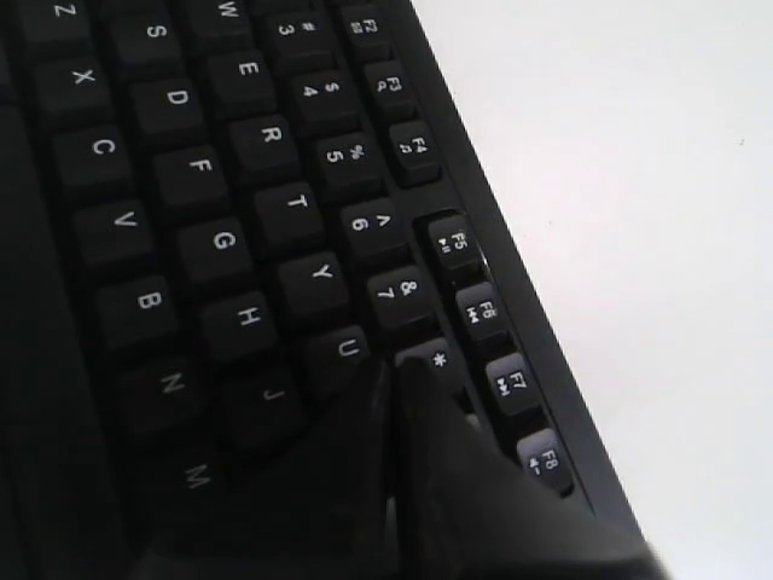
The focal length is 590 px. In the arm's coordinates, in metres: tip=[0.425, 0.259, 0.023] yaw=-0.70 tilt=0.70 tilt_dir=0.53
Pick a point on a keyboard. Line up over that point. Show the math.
Keyboard: at (248, 206)
Where the gripper would land: (372, 433)
Offset right in the image ≈ -0.032 m
Offset up in the image ≈ 0.052 m
Image right, in the arm's axes = (cos(yaw), sin(yaw)) = (cos(-0.70), sin(-0.70)) = (0.765, -0.644)
Image up, in the arm's axes = (-sin(yaw), cos(yaw)) = (0.644, 0.765)
Move = offset right × image right + offset up × image up = -0.032 × (0.765, -0.644) + 0.052 × (0.644, 0.765) = (0.009, 0.060) m
New position = tip + move = (0.425, 0.259) + (0.009, 0.060) = (0.434, 0.319) m
Distance to move = √(0.009² + 0.060²) = 0.061 m
Lined up to begin with (within 0.02 m)? 0.061 ≥ 0.02, so no
